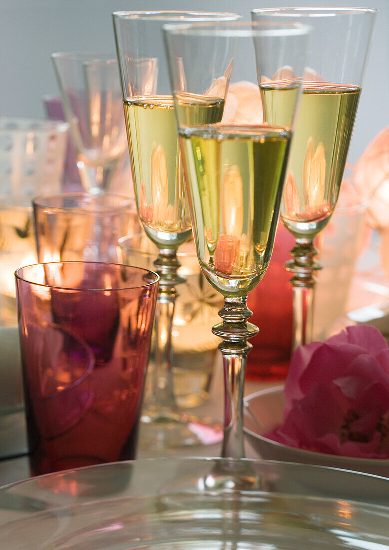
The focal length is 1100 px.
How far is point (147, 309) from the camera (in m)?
0.550
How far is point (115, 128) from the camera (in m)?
0.859
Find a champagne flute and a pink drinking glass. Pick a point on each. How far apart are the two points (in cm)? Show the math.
Champagne flute: at (163, 199), depth ≈ 58.6 cm
Pink drinking glass: at (83, 359), depth ≈ 54.4 cm
Gap across the image ≈ 9.0 cm
Depth gap = 58.6 - 54.4 = 4.2 cm
Distance = sqrt(gap across the image^2 + depth gap^2) = sqrt(9.0^2 + 4.2^2) = 9.9 cm
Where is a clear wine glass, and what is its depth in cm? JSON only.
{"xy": [233, 170], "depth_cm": 49.6}
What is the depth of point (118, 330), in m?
0.544
